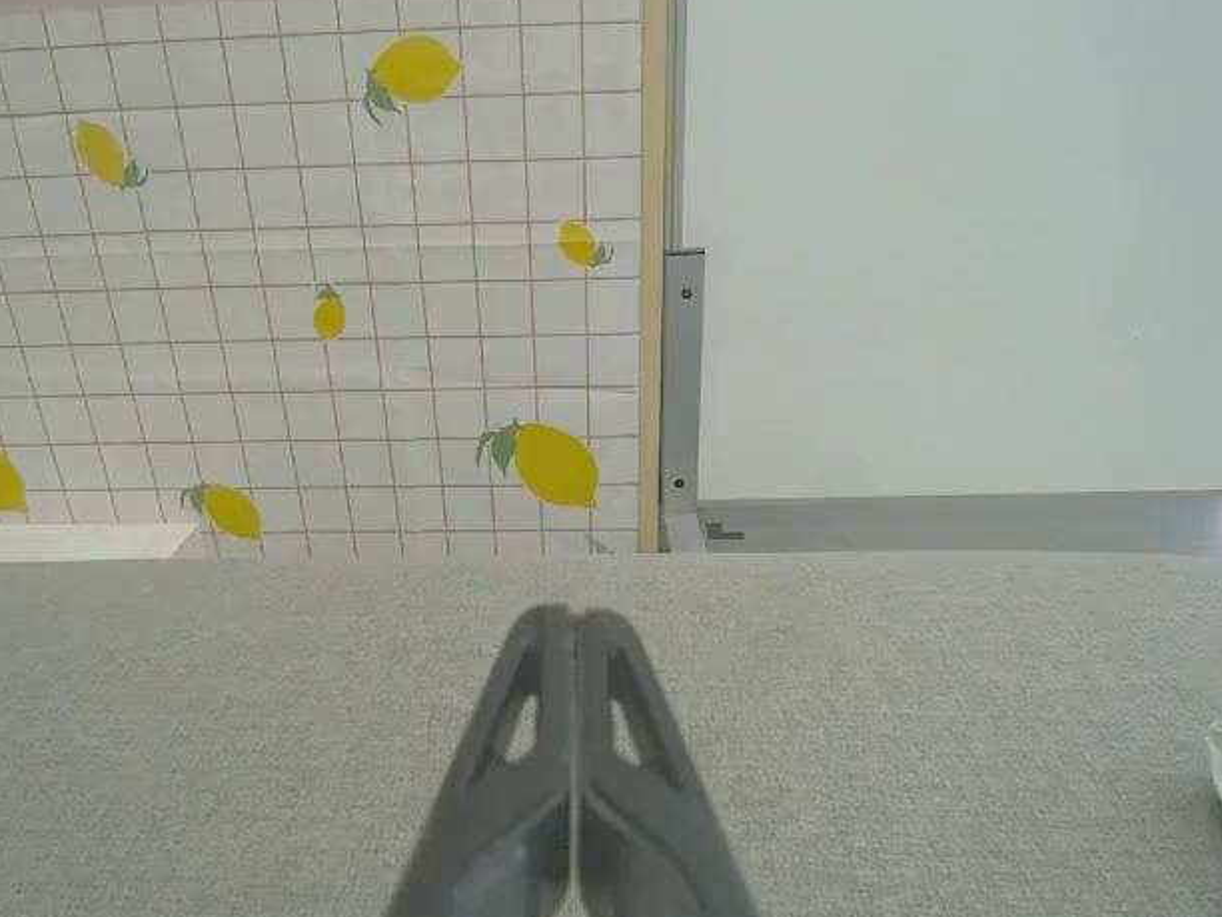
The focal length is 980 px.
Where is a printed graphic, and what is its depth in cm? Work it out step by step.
Pixel: (542, 450)
Edges: (484, 436), (598, 485)
Apparent span = sqrt((598 - 484)^2 + (485 - 436)^2) = 124 px
Actual span ≈ 11.4 cm
Distance = focal length * actual span / apparent span = 980 * 11.4 / 124 = 90.1 cm
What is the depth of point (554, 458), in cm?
90.4
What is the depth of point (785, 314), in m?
1.002
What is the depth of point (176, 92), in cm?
78.1
